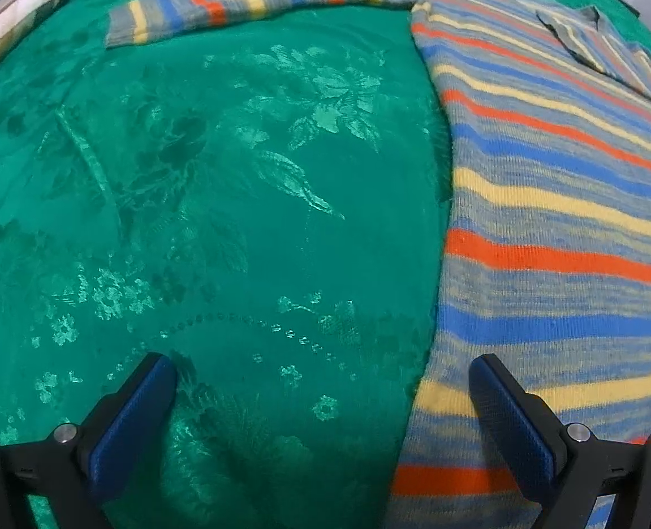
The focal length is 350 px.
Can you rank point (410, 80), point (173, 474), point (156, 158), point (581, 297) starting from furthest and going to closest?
point (410, 80)
point (156, 158)
point (581, 297)
point (173, 474)

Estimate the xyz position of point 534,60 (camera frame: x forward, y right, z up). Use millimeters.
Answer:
(182, 149, 143)

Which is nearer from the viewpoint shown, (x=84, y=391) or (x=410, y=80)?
(x=84, y=391)

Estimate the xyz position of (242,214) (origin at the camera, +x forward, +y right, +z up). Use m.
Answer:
(0.119, -0.029, 0.017)

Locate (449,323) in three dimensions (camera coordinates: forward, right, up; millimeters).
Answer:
(102, 38, -18)

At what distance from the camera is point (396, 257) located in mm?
114

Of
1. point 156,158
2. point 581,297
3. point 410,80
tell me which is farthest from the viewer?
point 410,80

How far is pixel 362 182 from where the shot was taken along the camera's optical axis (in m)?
0.127

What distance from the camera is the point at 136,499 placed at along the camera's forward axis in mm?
76

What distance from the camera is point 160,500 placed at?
0.253 feet

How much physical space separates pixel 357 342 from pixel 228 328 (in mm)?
39

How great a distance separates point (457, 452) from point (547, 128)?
6.30 inches

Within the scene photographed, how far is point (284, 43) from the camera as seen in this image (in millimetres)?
171

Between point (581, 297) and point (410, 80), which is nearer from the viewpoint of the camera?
point (581, 297)

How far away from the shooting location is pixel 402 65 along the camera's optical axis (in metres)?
0.167

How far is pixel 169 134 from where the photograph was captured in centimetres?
13.6

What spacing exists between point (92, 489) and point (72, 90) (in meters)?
0.217

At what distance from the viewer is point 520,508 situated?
7.6 cm

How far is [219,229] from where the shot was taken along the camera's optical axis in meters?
0.116

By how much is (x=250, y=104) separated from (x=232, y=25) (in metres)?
0.096

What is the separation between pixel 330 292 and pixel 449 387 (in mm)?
47

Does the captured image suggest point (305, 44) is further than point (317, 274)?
Yes

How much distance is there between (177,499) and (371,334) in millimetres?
78
